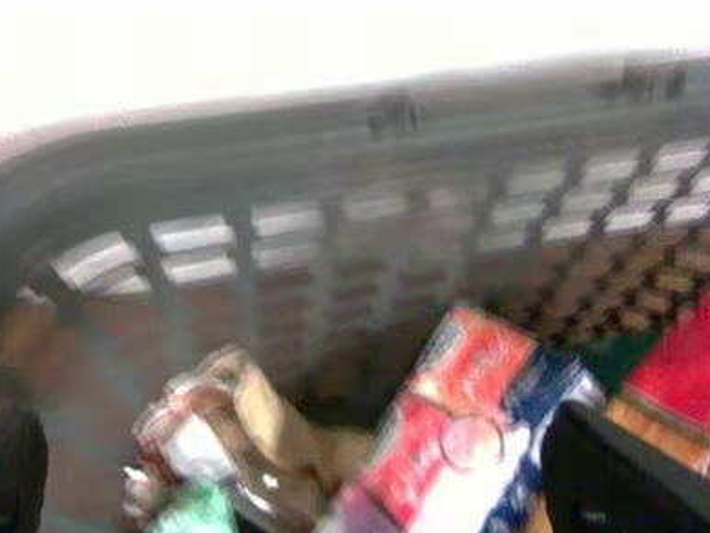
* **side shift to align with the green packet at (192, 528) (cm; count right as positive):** -5.7
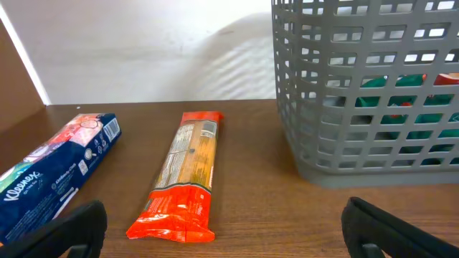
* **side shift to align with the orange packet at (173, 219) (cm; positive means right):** -6.3
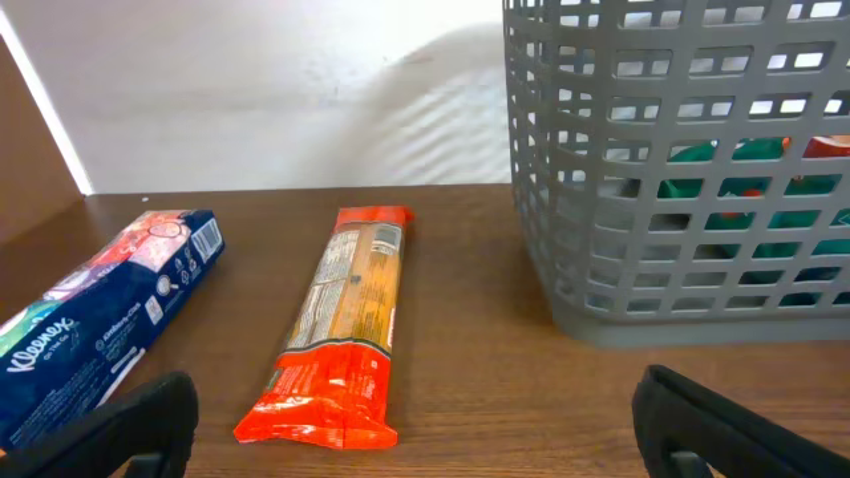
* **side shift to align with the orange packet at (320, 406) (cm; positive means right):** -6.3
